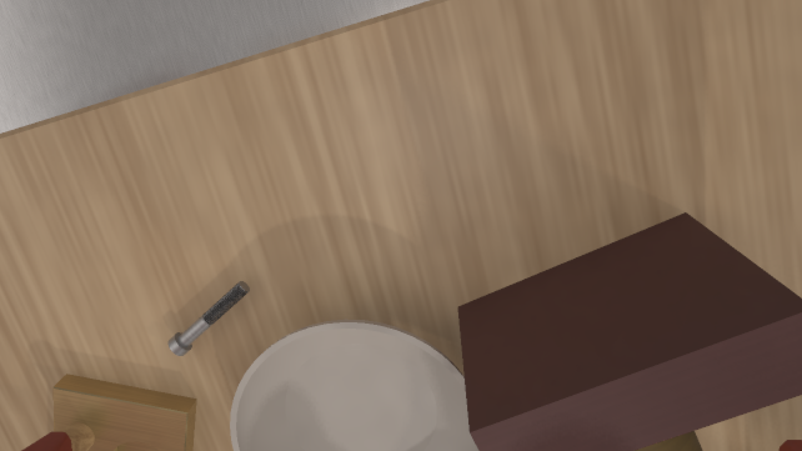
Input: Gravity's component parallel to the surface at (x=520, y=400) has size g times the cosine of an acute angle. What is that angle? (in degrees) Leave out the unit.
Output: 0
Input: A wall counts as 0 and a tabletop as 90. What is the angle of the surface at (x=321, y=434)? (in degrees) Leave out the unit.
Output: 90
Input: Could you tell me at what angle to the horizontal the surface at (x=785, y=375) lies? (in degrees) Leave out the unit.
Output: 0
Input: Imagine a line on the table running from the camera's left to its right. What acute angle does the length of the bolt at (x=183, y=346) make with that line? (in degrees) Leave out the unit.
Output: 42
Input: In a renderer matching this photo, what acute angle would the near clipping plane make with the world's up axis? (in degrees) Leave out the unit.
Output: 73
